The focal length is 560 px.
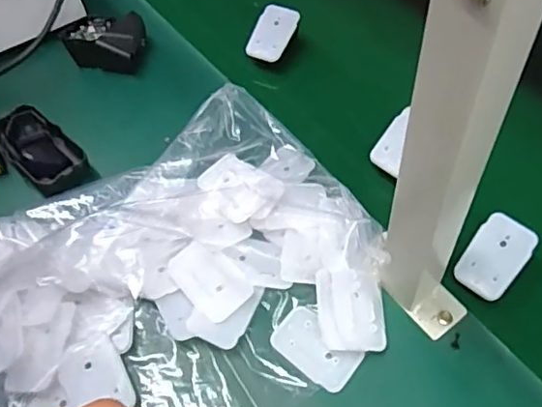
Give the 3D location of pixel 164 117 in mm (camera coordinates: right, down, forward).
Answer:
(-124, -102, 670)

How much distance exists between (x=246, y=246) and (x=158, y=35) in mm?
317

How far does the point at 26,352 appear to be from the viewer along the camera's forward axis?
1.506 ft

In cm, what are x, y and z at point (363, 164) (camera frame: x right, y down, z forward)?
(9.1, -3.8, 54.8)

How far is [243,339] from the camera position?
0.461m

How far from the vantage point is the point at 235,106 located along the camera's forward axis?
1.809 ft

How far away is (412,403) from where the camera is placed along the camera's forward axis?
0.422 m

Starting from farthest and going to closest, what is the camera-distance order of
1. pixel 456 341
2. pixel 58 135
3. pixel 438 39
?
pixel 58 135 > pixel 456 341 > pixel 438 39

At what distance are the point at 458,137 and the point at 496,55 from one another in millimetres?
51

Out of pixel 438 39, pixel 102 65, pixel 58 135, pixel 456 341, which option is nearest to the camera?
pixel 438 39

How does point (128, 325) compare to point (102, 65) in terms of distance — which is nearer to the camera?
point (128, 325)

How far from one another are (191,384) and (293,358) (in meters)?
0.080

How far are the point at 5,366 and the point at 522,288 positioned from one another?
0.414m

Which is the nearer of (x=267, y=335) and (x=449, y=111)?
(x=449, y=111)

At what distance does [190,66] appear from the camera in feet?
2.160

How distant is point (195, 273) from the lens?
47.5 cm

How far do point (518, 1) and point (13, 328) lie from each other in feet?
1.425

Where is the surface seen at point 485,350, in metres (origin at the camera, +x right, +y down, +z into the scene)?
(0.168, 0.115, 0.436)

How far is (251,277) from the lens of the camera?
1.564 ft

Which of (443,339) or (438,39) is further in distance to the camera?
(443,339)

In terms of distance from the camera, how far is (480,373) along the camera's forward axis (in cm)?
42.7

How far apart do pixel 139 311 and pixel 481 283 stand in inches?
11.08

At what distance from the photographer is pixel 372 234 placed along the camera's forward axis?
0.462 m
